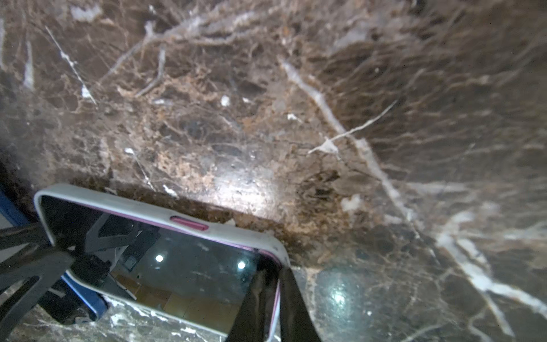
The phone at pixel (171, 262) is at a depth of 4.4in.
The phone at pixel (171, 262) is positioned to the gripper's left.
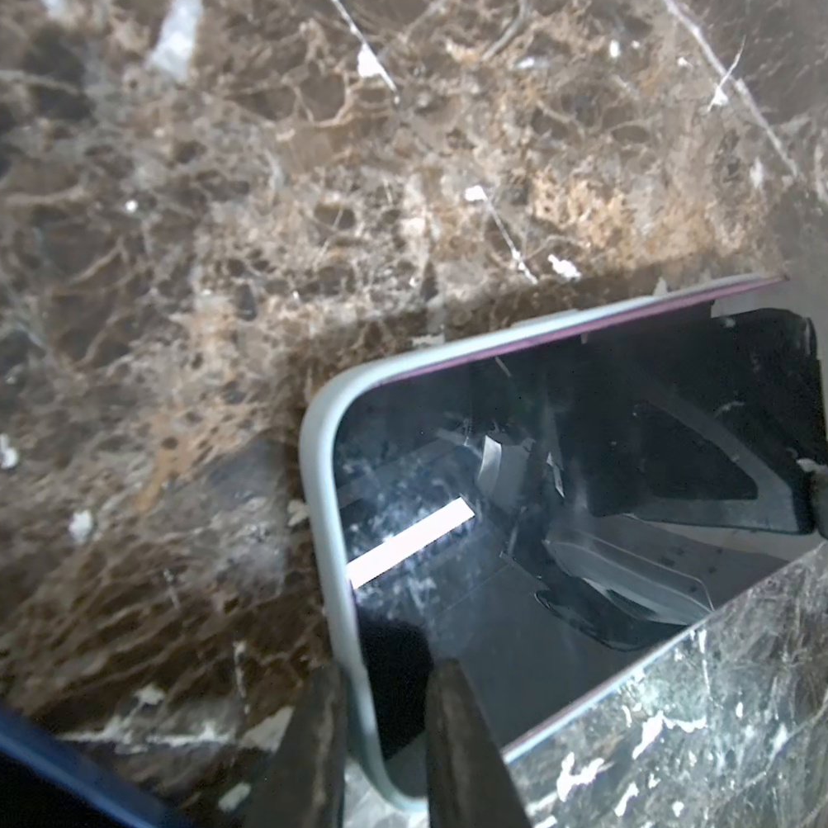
The phone at pixel (513, 464) is at a depth of 4.2in.
The phone at pixel (513, 464) is positioned to the gripper's right.
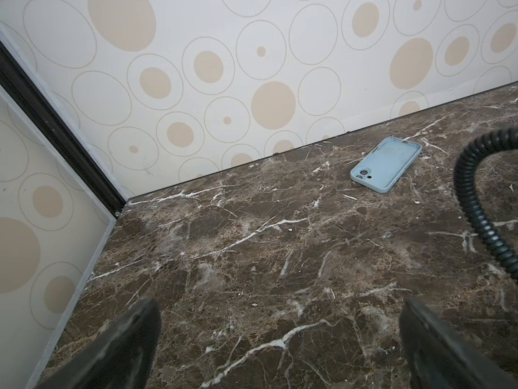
The light blue phone case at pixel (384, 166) is at a depth of 18.1in.
The light blue phone case is positioned to the gripper's right.
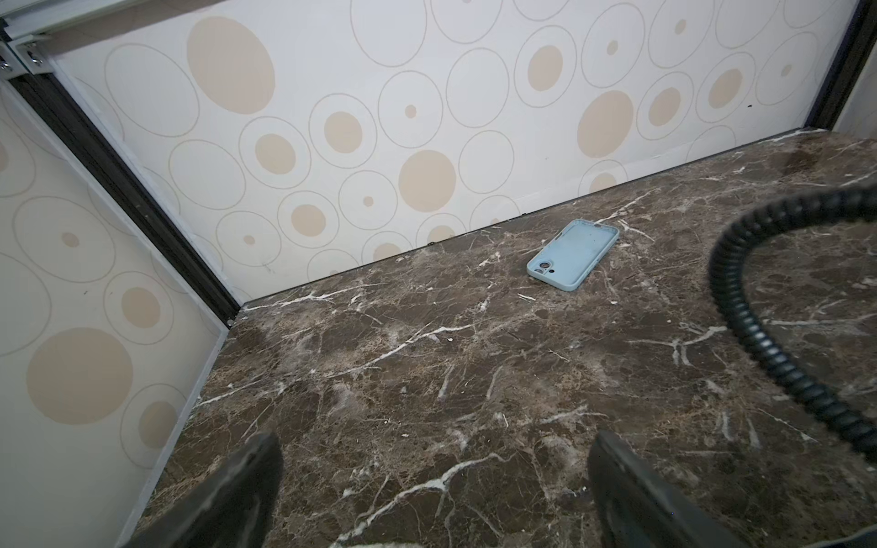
The light blue phone case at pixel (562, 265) is at a depth of 17.5in.
The light blue phone case is positioned to the gripper's right.
